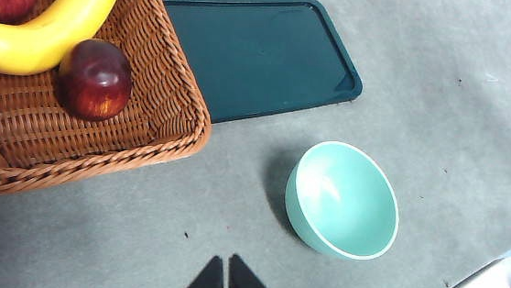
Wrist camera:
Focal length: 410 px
[request] The distance from the gripper fingertips to the banana at <46, 25> is what?
[reply] 12.0 in from the fingertips.
